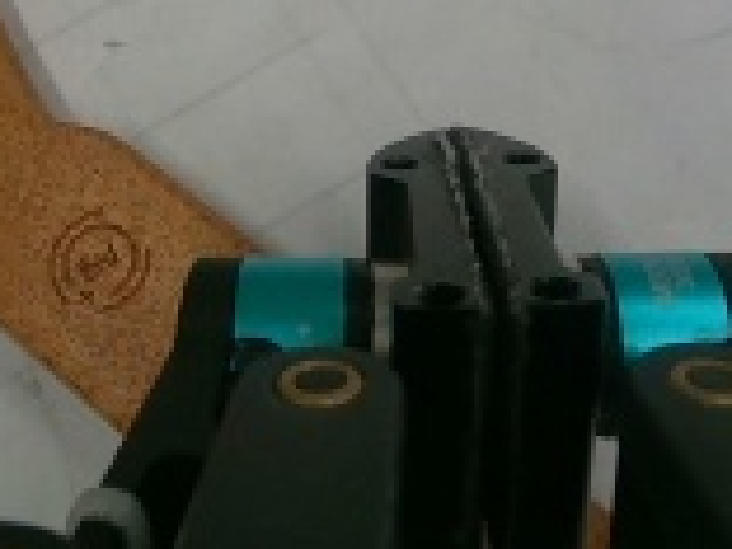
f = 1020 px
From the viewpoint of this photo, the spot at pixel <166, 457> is 2.7 in away.
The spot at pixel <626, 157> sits 4.6 in from the camera.
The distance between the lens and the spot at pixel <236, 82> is 5.0 in.
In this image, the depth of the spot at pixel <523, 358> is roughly 2.9 in.
